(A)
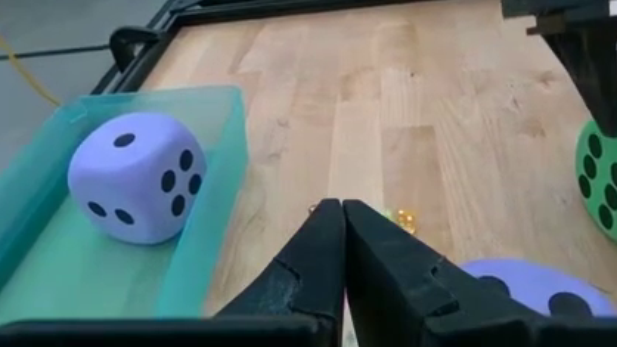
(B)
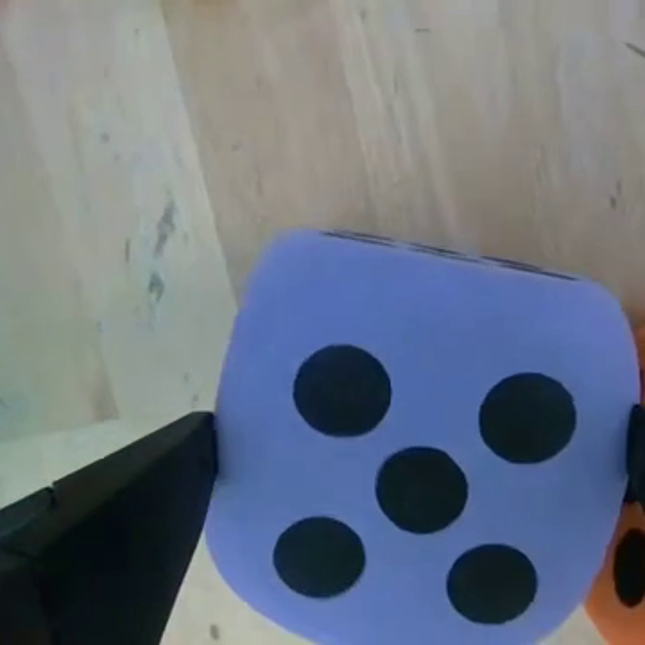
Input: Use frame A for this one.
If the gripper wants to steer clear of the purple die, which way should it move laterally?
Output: Right.
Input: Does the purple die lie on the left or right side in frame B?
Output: Right.
